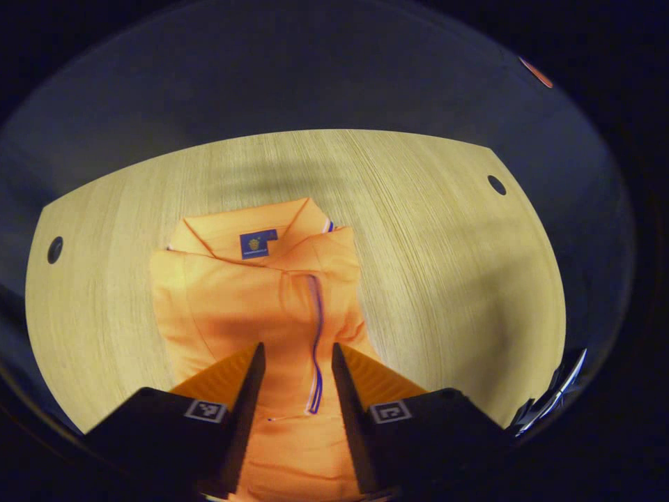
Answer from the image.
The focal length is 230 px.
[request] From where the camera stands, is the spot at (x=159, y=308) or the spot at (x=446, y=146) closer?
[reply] the spot at (x=159, y=308)
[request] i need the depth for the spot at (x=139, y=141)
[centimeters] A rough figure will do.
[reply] 19 cm
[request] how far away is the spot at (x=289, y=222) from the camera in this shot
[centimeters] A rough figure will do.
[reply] 23 cm
